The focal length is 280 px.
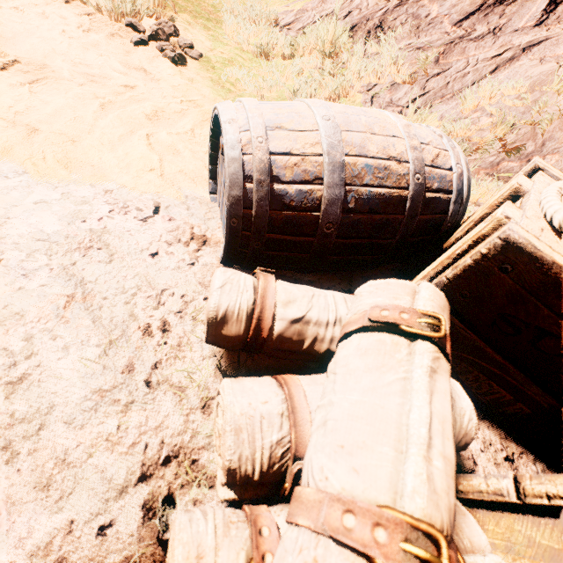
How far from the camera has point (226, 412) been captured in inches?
23.0

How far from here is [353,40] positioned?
9.44ft

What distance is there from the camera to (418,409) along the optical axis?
1.53 feet

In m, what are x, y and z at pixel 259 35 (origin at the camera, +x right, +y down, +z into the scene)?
(-0.24, -2.75, 3.15)

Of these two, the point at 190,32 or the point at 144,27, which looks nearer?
the point at 144,27

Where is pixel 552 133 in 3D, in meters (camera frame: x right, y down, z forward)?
(1.76, -0.96, 1.83)

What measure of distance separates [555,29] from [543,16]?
16 cm

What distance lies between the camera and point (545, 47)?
6.56ft

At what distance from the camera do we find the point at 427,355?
0.53 meters

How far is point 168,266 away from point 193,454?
639mm

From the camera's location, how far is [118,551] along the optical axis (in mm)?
590

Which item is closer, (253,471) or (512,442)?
(253,471)

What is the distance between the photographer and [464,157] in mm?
1173

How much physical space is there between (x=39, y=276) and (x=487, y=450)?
157cm

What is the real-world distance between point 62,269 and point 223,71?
2.49 meters

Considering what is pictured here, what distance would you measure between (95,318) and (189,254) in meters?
0.40

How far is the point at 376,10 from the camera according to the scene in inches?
113

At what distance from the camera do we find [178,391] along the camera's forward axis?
0.80 meters

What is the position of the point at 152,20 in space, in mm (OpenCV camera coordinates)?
(-1314, -2660, 2871)

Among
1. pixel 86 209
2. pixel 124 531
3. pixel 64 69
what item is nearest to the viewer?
pixel 124 531

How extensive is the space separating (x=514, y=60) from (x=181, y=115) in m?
2.47

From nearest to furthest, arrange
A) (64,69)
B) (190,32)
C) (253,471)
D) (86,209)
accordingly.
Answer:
(253,471), (86,209), (64,69), (190,32)

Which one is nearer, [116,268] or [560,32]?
[116,268]
